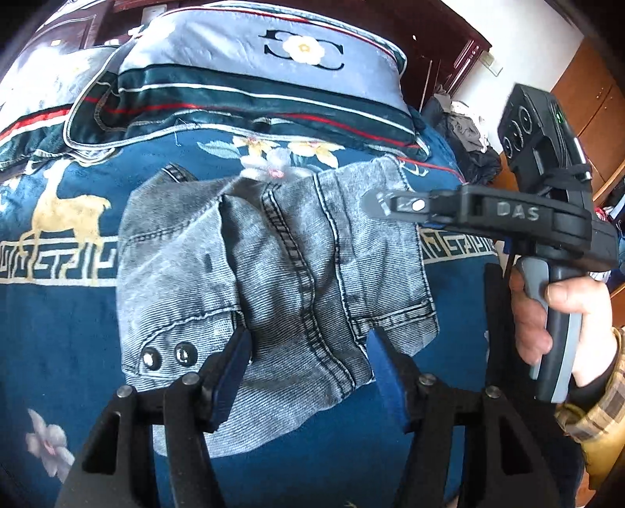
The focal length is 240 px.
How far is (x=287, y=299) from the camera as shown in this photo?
0.493ft

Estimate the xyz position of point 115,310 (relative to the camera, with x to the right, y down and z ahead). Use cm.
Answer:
(-17.2, 3.7, 16.1)

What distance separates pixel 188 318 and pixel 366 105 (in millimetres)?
478

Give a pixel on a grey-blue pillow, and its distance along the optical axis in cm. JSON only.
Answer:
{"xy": [250, 78], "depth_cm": 31.6}

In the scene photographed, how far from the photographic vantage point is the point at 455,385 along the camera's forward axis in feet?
0.776

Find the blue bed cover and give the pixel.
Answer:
[59,332]

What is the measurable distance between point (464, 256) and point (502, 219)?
1.157ft

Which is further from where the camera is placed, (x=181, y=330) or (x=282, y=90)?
(x=282, y=90)

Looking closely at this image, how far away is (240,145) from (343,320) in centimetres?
29.7

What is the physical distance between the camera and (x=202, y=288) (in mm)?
139

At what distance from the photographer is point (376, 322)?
0.539 ft

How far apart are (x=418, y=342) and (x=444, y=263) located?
231mm

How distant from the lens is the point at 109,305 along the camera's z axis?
6.31 inches

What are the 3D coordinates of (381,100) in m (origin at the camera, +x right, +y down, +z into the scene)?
(0.151, -0.350, 0.394)

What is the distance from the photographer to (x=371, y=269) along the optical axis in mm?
171

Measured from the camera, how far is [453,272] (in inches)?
13.25

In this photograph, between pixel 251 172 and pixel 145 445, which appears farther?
pixel 251 172

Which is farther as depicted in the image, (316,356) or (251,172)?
(251,172)

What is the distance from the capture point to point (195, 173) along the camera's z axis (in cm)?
26.8
